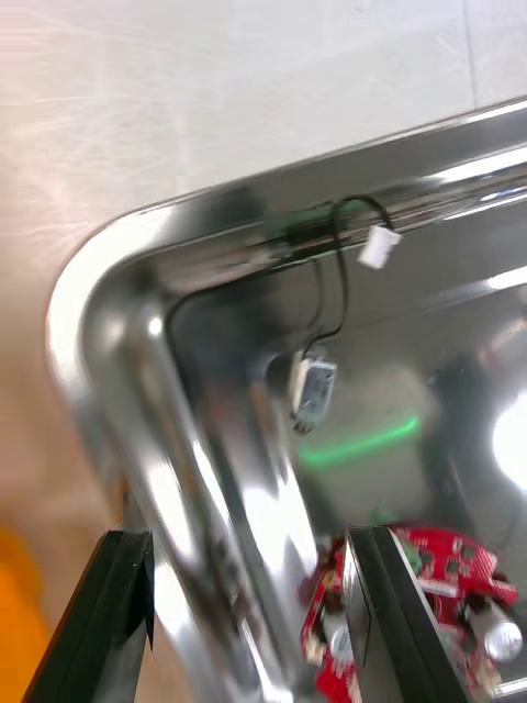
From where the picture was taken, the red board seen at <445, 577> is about 18.1cm away.
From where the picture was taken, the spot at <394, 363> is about 15.8cm away.
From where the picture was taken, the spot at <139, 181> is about 13.9cm away.
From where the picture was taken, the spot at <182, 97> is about 13.3cm away.
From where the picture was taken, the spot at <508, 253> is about 14.9cm away.
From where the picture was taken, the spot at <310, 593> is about 18.4cm away.
